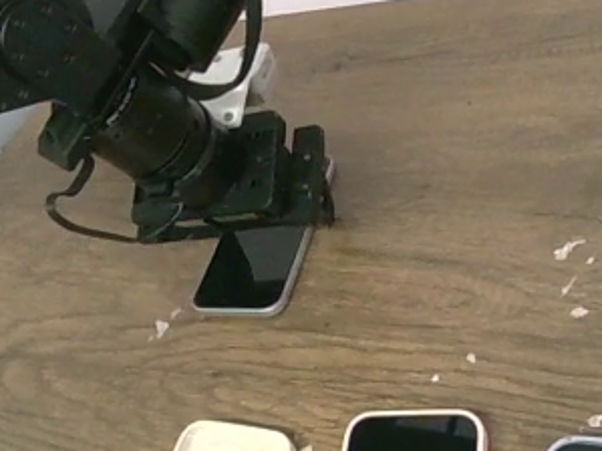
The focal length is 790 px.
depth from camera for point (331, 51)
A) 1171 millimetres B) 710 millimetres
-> B
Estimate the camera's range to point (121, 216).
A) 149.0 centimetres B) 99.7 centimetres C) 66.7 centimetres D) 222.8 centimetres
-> C
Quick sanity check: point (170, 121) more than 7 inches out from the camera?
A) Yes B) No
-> A
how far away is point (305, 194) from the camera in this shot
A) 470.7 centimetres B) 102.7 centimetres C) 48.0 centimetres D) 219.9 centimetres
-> C
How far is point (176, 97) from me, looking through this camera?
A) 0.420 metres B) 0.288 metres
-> A
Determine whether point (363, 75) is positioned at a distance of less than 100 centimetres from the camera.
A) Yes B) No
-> A
